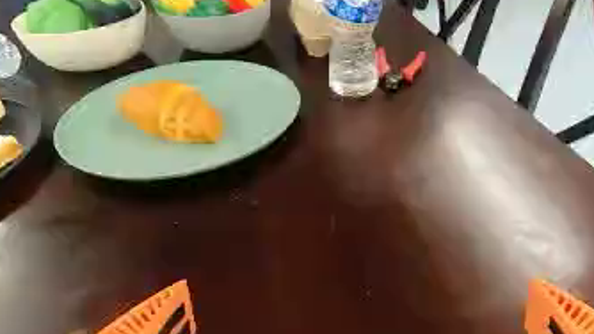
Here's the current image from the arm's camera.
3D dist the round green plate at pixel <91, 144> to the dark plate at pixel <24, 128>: 9.9cm.
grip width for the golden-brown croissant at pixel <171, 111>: 6.0cm.
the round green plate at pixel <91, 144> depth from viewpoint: 43.4cm.
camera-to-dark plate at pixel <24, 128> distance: 46.1cm.
